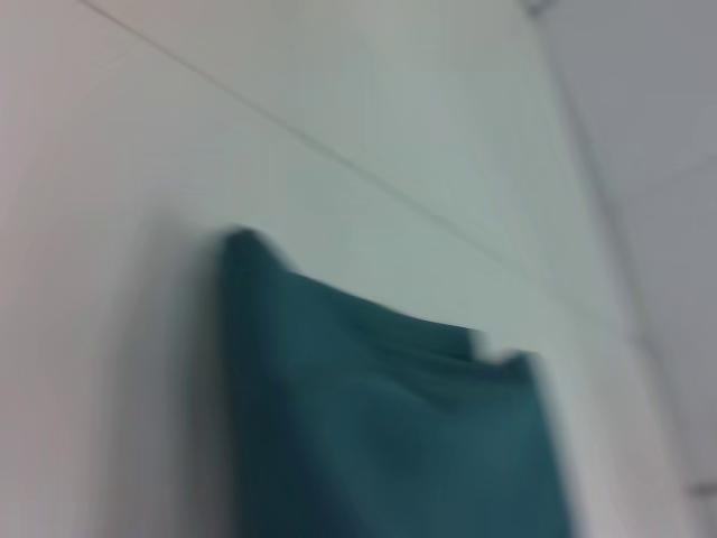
The spot at 626,240 appears at a camera distance of 88.6cm.
From the camera, the spot at 241,35 is more distant than the spot at 194,248 by 11.5cm.
Behind the spot at 231,109, at a greater camera distance, sits the spot at 610,177, by 54.9cm.
A string stretched from the spot at 194,248 to the spot at 99,465 would measure 10.9cm.
Between the spot at 99,465 and the spot at 254,168, the one lying at greater depth is the spot at 254,168.
Between the spot at 231,109 and the spot at 241,35, the distance is 7.1cm.
As the crow flies, the spot at 610,177 to the spot at 626,240 is 9.4cm.
